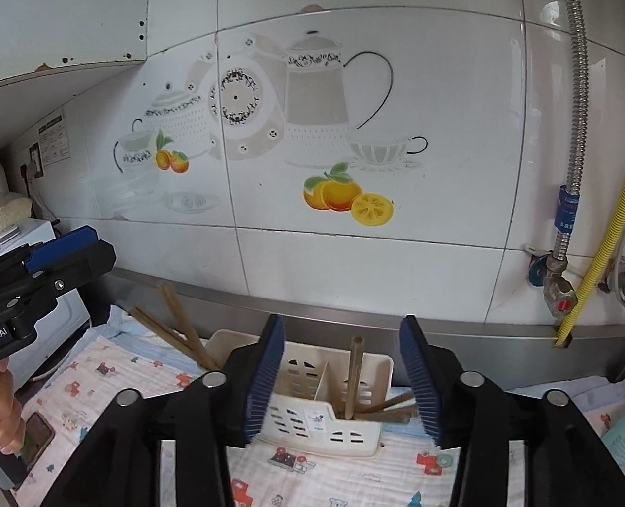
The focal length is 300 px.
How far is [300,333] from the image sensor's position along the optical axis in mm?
405

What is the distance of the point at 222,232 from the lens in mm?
399

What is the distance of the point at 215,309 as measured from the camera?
1.436 feet

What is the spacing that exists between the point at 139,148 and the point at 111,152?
82 mm

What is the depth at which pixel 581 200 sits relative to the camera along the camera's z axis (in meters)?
0.228

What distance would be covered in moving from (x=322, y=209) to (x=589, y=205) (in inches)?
12.28

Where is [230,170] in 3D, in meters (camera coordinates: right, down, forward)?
(-0.100, -0.099, 0.350)

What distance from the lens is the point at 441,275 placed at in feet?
1.078

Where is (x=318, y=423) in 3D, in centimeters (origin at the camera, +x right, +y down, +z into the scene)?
(0.3, 16.9, 26.8)

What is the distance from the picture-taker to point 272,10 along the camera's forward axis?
242 mm

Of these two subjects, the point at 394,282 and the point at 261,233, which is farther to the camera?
the point at 261,233

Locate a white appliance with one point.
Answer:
(35, 232)

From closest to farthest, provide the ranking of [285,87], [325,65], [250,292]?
[325,65] < [285,87] < [250,292]

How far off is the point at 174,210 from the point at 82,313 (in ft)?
1.290

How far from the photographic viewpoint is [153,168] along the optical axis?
38.5 centimetres

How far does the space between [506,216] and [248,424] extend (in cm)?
31.2

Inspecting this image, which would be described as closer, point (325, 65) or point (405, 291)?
point (325, 65)

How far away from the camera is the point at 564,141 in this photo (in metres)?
0.211
